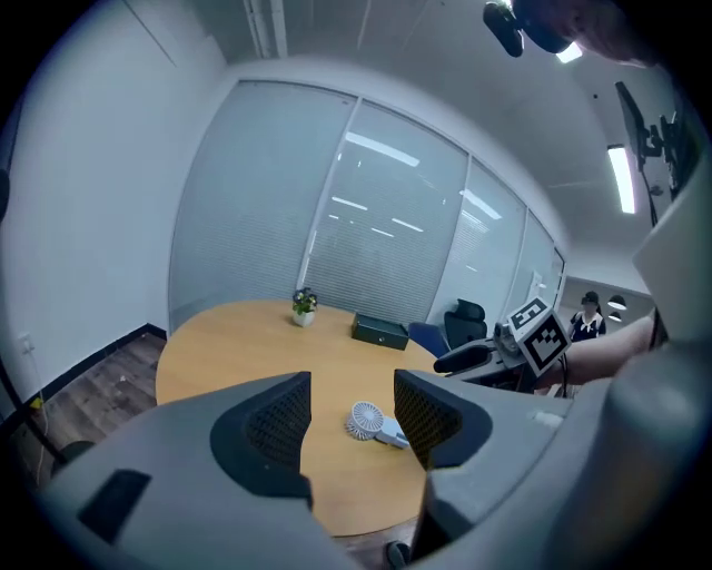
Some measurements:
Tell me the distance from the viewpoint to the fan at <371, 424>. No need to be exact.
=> Looks like 0.27 m.
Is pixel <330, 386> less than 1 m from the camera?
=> yes
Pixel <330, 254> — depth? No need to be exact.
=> Approximately 1.21 m.
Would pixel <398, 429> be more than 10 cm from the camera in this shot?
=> yes
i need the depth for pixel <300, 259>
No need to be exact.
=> Somewhere near 1.17 m.
